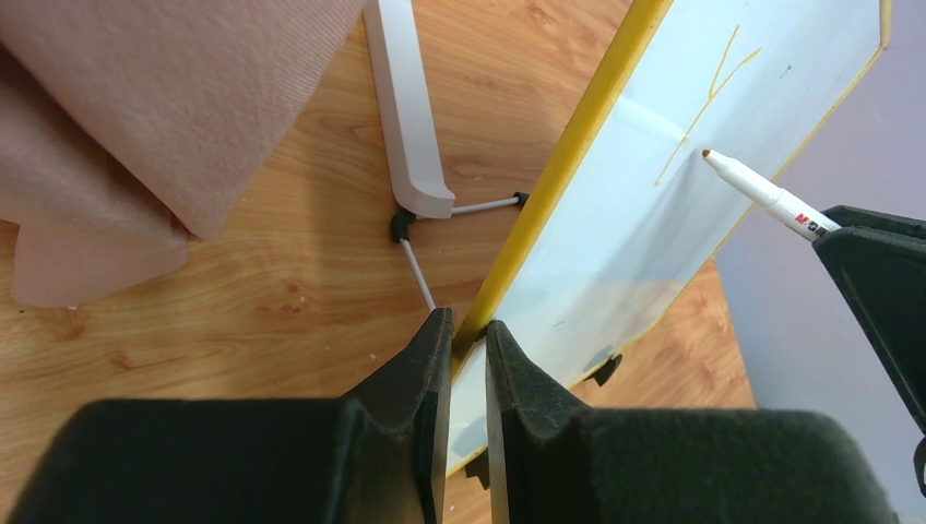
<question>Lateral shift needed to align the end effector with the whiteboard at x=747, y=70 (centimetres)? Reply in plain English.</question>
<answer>The arm's lateral step to align the jaws with the whiteboard at x=747, y=70 is 9.2 cm right.</answer>
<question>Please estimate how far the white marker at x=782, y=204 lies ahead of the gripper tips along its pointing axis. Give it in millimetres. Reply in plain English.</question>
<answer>The forward offset of the white marker at x=782, y=204 from the gripper's fingertips along the gripper's pointing direction is 45 mm.</answer>
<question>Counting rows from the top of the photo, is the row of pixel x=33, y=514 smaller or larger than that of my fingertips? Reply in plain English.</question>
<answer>The row number is larger for pixel x=33, y=514.</answer>
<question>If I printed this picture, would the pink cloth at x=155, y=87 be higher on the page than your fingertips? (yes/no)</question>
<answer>Yes.</answer>
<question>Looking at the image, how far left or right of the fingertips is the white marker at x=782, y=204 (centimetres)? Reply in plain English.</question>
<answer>For the fingers to line up with the white marker at x=782, y=204, the hand should shift 11.2 cm right.</answer>
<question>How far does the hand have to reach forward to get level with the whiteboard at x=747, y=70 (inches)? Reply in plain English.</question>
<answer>The gripper's remaining advance to be level with the whiteboard at x=747, y=70 is 2.8 in.</answer>
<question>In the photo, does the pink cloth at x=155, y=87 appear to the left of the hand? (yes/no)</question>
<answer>Yes</answer>
